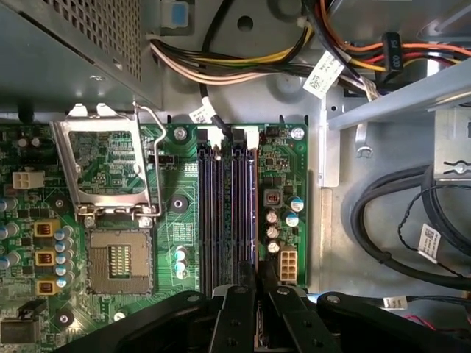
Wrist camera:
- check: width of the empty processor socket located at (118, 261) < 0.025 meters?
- No
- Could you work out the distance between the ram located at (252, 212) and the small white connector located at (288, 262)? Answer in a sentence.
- The distance of the ram located at (252, 212) from the small white connector located at (288, 262) is about 0.038 meters.
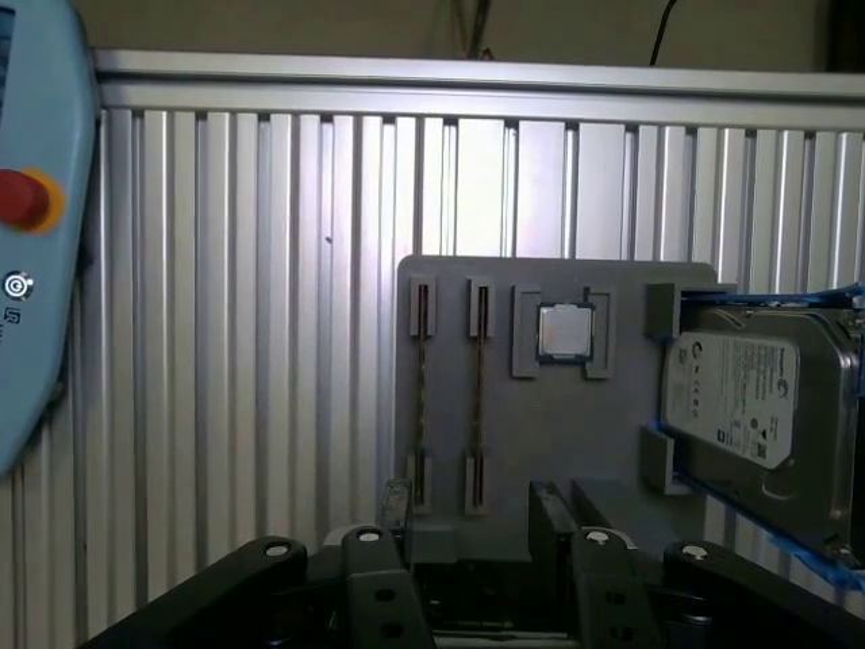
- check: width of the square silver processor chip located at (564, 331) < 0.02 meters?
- No
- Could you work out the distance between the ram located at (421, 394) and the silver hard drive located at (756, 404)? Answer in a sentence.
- The distance of the ram located at (421, 394) from the silver hard drive located at (756, 404) is about 0.185 meters.
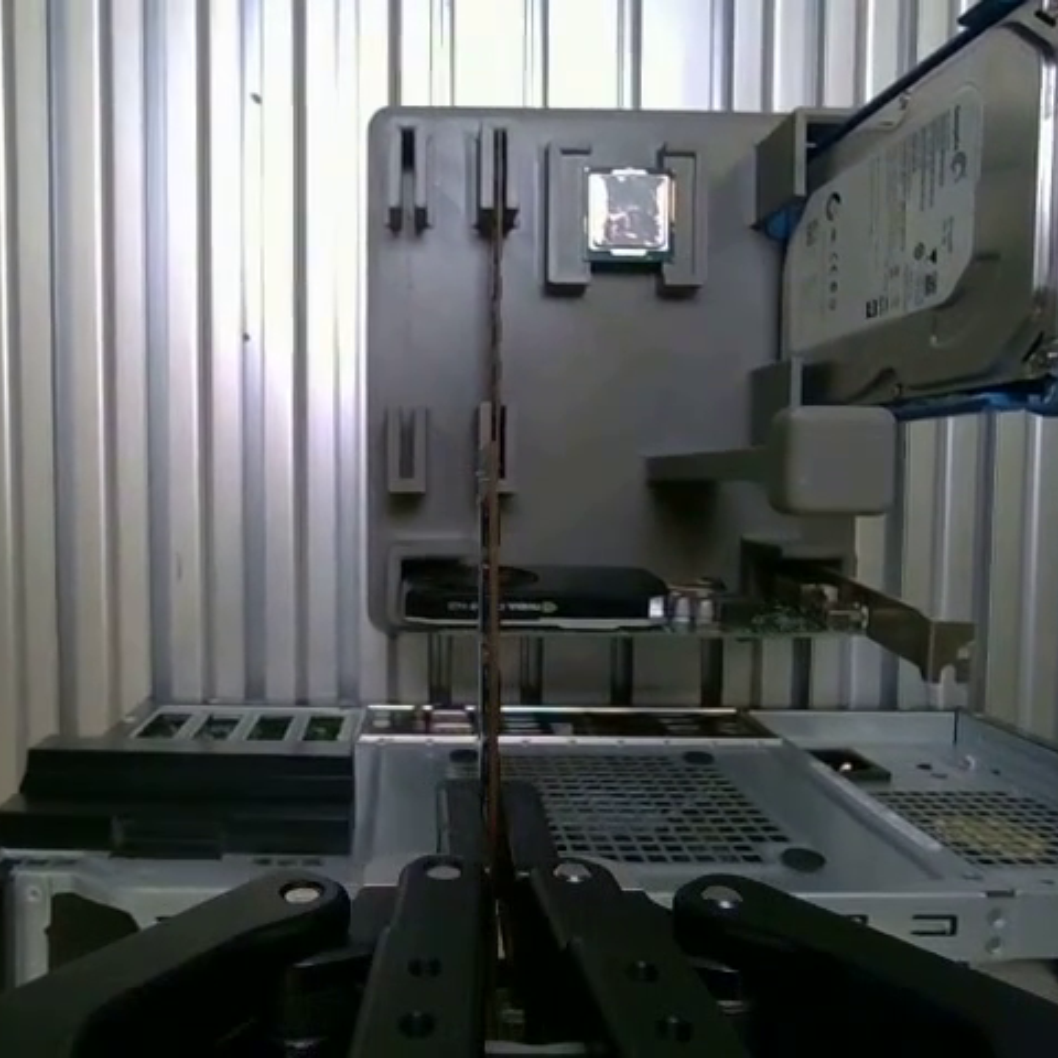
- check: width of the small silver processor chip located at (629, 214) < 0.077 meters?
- Yes
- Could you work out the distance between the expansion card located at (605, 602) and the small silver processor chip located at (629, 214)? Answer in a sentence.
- The distance of the expansion card located at (605, 602) from the small silver processor chip located at (629, 214) is about 0.160 meters.
